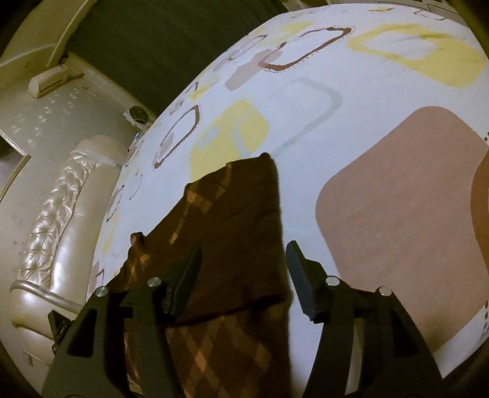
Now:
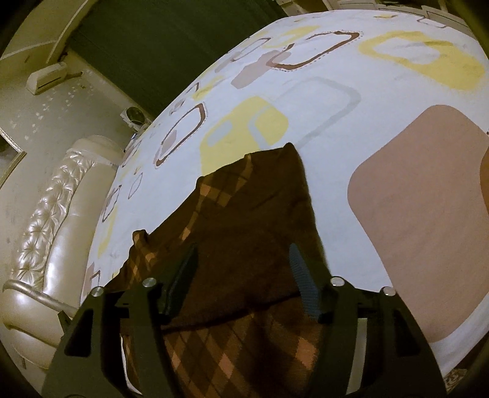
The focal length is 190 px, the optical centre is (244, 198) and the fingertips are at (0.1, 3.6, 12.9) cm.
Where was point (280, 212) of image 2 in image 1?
[248, 225]
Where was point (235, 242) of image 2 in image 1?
[211, 250]
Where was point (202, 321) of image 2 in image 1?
[183, 320]
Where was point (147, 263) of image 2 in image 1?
[142, 264]
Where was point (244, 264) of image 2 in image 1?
[216, 271]
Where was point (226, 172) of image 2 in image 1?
[210, 180]
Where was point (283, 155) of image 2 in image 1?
[257, 165]
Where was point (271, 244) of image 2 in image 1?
[236, 255]
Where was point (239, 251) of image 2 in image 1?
[213, 258]
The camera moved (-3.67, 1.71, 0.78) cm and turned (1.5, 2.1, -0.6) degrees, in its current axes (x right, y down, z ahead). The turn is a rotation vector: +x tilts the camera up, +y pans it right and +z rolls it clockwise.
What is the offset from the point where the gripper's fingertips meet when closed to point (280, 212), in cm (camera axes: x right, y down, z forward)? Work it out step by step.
Match in image 1: (248, 225)
Lens distortion: small
Corrected for the turn = (248, 225) rotated by (-1.5, -2.1, 0.6) degrees = (241, 230)
Disparity in x = 241 - 280 = -39 px
Pixels from centre = 241 - 244 = -3 px
Depth = (focal length · move right - pixels from centre · move ahead) / disparity = (190 · (-3.67) - (-3) · 0.78) / (-39) = (-697.3 - (-2.34)) / (-39) = -694.96 / (-39) = 17.8 cm
Right of the camera = (x - centre x) · depth / focal length = (280 - 244) · 17.8 / 190 = 3.4 cm
Down from the camera = (y - centre y) · depth / focal length = (212 - 198) · 17.8 / 190 = 1.3 cm
Offset = (right, down, depth) - fingertips = (3.4, 1.3, 17.8) - (0.1, 3.6, 12.9) = (3.3, -2.3, 4.9) cm
Between the fingers? no
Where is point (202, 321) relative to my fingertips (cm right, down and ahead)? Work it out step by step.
Match in image 1: (183, 320)
Lens distortion: too large to triangulate
Depth by eye ≈ 16.9 cm
Right of the camera ≈ -4.6 cm
Down from the camera ≈ 13.3 cm
Offset = (right, down, depth) - fingertips = (-4.6, 13.3, 16.9) - (0.1, 3.6, 12.9) = (-4.7, 9.7, 4.0) cm
Between the fingers? no
